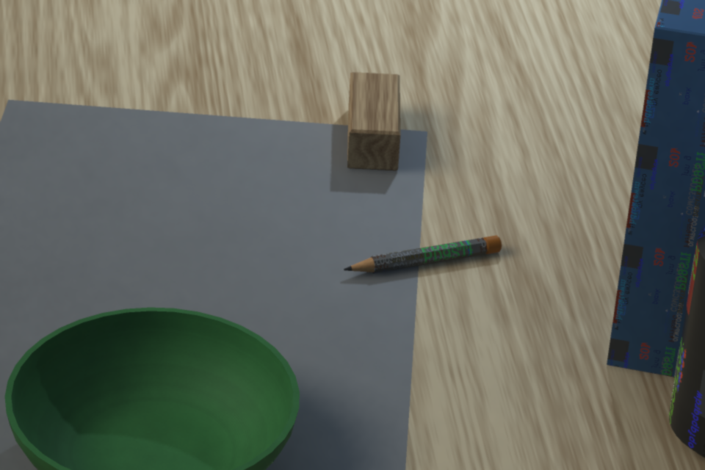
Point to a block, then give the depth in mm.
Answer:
(374, 121), 1319 mm

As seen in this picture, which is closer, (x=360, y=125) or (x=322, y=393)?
(x=322, y=393)

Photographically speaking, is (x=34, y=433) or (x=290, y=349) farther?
(x=290, y=349)

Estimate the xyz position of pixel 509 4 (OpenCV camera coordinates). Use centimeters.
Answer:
(10.1, -14.9, 149.8)

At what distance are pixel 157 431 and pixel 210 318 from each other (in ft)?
0.20

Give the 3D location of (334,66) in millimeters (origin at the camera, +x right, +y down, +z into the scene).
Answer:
(-11, -103, 1421)

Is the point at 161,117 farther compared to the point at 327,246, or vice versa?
the point at 161,117

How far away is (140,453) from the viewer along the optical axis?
110.1cm

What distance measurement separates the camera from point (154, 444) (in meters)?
1.11

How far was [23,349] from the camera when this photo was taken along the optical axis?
117.0 centimetres

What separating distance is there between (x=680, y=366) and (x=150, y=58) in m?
0.45

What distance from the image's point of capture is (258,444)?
3.604 feet

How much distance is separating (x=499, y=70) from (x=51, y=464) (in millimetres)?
494

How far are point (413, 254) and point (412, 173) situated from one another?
0.09m

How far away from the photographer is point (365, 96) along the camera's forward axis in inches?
52.80

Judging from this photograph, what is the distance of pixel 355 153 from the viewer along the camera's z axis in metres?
1.32

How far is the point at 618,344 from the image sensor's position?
1175mm

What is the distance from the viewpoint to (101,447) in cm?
110.3
